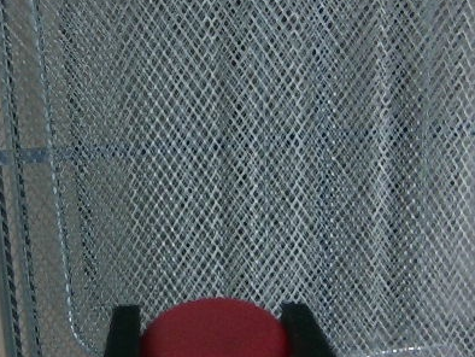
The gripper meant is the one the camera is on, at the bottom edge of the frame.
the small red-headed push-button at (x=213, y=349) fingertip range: 3 cm.
